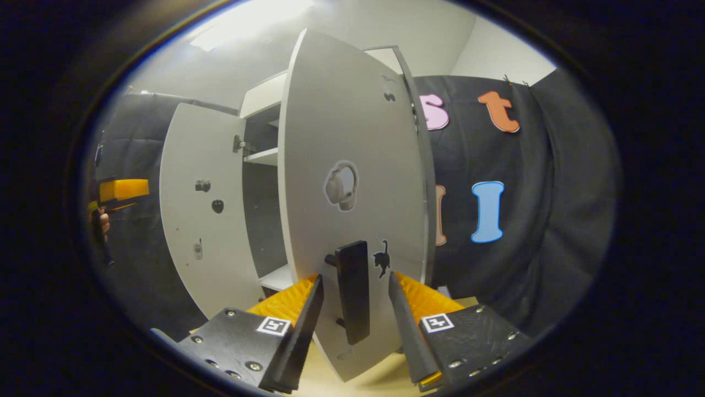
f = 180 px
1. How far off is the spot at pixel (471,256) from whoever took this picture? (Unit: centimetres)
67.5
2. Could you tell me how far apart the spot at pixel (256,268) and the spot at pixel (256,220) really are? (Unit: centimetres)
18.7
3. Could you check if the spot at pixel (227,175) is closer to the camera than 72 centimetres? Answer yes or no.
yes
